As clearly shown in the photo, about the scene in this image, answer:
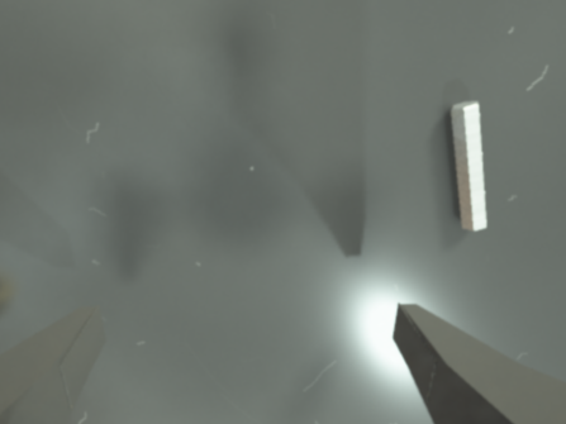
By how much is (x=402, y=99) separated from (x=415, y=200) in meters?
0.035

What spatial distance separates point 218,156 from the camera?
0.395 ft

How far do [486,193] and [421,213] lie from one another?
0.075 ft

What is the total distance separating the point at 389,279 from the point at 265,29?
96 mm

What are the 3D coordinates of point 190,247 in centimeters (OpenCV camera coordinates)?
(-3.3, 1.3, 13.1)

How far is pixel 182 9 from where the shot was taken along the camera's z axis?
10.4 centimetres

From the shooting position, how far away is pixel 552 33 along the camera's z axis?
119mm

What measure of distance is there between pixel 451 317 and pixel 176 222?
0.371 feet

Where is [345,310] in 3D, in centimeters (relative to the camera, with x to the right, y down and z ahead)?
(2.4, 3.8, 14.8)

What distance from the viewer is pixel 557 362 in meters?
0.170

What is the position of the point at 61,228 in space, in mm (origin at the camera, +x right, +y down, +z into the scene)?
(-75, 6, 123)

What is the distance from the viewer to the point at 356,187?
0.426ft

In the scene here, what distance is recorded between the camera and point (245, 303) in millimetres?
142

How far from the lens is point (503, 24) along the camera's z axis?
4.57 inches

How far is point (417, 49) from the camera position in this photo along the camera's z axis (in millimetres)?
116

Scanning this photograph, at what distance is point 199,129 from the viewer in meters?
0.117
